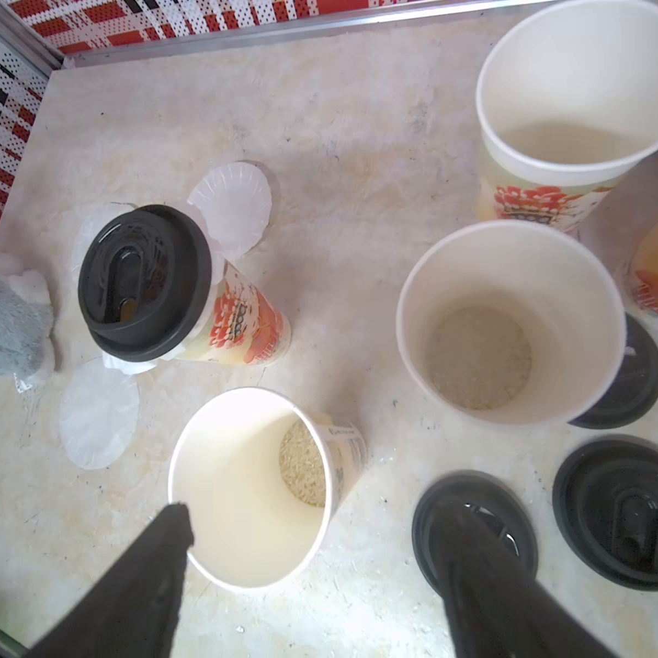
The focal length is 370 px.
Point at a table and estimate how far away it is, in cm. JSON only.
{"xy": [349, 143], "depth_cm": 40.5}
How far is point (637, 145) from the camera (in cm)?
17.4
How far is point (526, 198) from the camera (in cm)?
20.3
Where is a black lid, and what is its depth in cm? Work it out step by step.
Location: (142, 279)
Edges: (78, 283), (210, 283)
Size in the image = 210 - 78 = 132 px
Real size ~ 8.0 cm
Depth = focal length * real size / size in the image = 370 * 8.0 / 132 = 22.4 cm
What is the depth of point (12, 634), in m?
0.405
